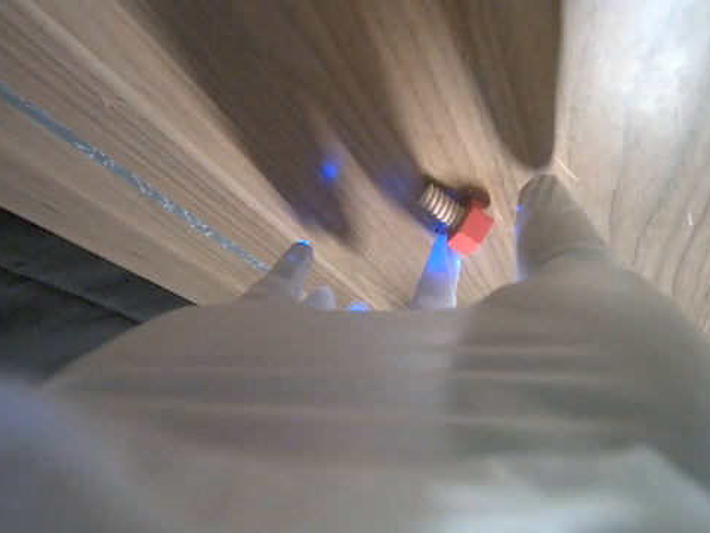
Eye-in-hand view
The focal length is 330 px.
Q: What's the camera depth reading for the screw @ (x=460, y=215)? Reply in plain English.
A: The camera is separated from the screw @ (x=460, y=215) by 15.4 centimeters.
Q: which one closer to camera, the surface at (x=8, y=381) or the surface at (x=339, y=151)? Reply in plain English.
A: In the comparison between the surface at (x=8, y=381) and the surface at (x=339, y=151), the closer to the camera is the surface at (x=339, y=151).
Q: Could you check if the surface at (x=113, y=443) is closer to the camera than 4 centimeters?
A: no
